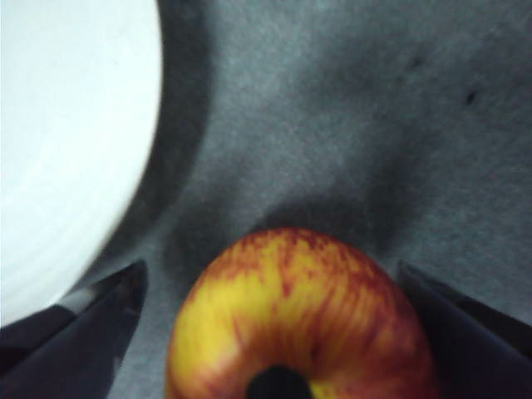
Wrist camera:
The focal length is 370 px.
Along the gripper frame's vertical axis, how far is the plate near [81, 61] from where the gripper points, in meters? up 0.070
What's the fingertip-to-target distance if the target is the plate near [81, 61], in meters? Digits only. 0.097
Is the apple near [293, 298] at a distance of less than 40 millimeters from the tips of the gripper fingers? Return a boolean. false
